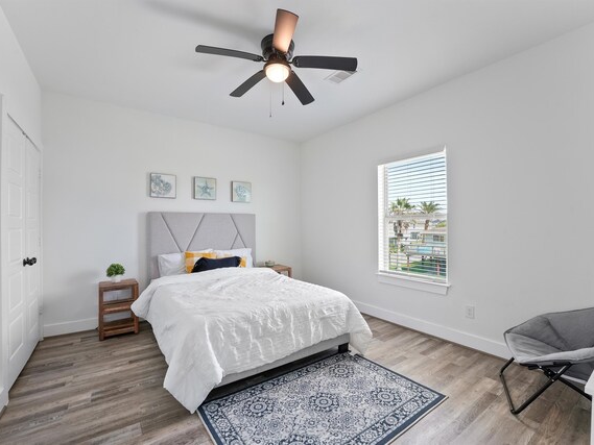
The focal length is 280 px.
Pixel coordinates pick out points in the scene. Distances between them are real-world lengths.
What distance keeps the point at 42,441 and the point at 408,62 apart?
394 cm

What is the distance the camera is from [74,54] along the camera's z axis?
8.31 ft

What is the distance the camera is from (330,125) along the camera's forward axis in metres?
4.39

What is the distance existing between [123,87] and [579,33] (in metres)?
4.24

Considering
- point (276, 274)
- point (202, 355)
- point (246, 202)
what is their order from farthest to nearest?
point (246, 202) > point (276, 274) > point (202, 355)

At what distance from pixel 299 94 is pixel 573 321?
2.78m

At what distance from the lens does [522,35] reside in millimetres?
2348

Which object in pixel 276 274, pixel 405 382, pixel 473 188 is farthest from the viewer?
pixel 276 274

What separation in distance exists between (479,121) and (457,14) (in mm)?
1133

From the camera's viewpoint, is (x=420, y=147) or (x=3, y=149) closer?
(x=3, y=149)

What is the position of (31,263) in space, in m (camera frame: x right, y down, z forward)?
(-2.41, 0.37, 2.56)

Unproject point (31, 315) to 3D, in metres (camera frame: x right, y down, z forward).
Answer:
(-2.61, 0.92, 2.77)

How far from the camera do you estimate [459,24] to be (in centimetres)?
220

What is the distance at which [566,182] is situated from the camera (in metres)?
2.35

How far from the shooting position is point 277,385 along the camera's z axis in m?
2.25

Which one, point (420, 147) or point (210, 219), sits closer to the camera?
point (420, 147)

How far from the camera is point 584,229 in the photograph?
2267mm

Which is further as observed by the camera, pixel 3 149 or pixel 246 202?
pixel 246 202

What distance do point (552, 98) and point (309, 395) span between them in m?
3.13

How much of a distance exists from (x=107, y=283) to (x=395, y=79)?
394 centimetres

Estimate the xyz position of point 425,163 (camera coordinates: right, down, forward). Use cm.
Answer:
(152, -71, 339)

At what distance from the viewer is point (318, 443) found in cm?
166

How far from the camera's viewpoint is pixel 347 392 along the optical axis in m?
2.16
